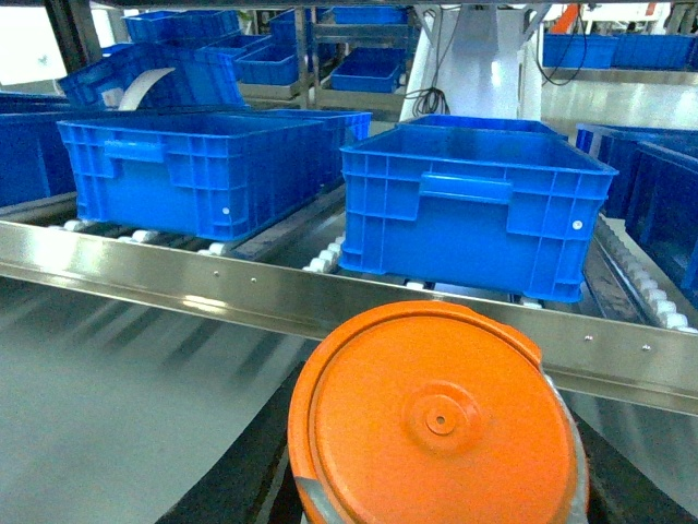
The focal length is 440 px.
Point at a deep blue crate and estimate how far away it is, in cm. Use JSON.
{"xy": [493, 210], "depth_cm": 53.6}
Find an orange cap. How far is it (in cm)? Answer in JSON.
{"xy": [428, 417], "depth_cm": 6.5}
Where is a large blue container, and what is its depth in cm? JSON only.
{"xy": [662, 215], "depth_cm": 72.1}
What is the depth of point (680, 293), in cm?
67.6
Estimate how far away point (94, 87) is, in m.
1.183
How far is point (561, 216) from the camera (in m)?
0.520
